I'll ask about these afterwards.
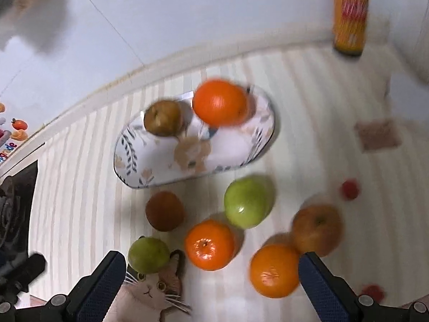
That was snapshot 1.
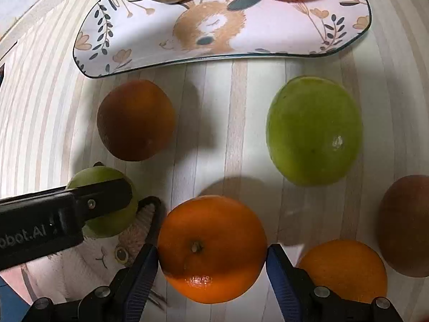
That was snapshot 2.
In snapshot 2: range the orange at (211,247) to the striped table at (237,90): 10.9 centimetres
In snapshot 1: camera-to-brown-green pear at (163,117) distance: 30.7 centimetres
